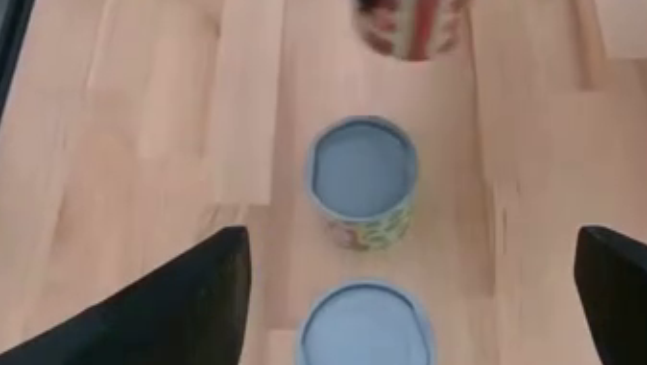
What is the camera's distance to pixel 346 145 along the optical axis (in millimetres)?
359

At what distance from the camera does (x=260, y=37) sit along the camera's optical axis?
0.46 metres

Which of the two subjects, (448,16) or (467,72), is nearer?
(448,16)

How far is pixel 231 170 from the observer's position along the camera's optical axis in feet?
1.37

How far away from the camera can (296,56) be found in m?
0.45

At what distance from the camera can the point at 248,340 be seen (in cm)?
37.7

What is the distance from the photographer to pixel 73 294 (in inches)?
15.63

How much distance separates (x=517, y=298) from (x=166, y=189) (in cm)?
23.4

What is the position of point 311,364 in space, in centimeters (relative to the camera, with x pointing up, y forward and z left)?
(-8.3, 29.1, 0.5)

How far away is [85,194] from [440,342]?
0.25 metres

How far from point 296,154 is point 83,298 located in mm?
159

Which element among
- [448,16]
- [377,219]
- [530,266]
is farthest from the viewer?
[530,266]

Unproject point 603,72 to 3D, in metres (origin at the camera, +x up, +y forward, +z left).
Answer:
(0.077, 0.419, -0.197)

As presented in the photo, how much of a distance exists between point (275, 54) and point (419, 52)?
0.16 m

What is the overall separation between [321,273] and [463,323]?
0.09 m

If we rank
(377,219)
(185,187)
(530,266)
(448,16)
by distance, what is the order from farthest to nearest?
1. (185,187)
2. (530,266)
3. (377,219)
4. (448,16)

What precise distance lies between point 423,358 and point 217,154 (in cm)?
20.4

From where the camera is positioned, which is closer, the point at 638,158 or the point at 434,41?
the point at 434,41

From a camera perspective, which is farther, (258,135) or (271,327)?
(258,135)

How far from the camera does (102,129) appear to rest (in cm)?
43.8

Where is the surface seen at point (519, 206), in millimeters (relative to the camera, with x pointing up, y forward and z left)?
(-15, 391, -125)

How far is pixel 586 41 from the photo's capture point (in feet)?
1.41

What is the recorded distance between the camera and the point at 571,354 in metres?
0.36
